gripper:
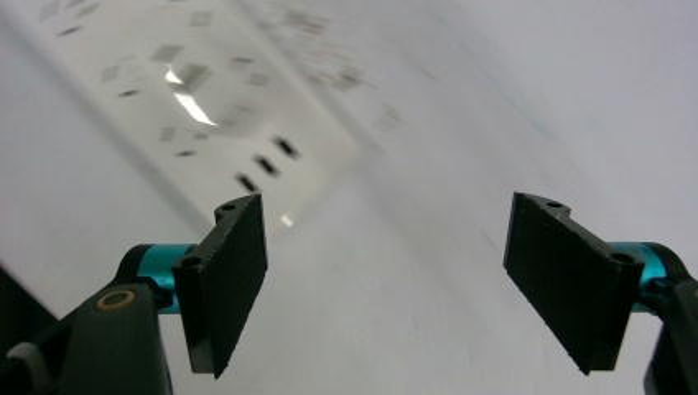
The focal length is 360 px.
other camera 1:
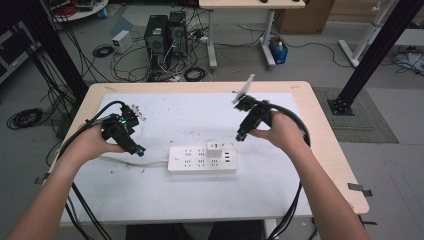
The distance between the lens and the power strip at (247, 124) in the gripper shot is 18.4 cm.
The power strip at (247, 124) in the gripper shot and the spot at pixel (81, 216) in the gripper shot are 13.1 cm apart.
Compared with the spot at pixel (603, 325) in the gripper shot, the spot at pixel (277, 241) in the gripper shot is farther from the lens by 15.2 cm.
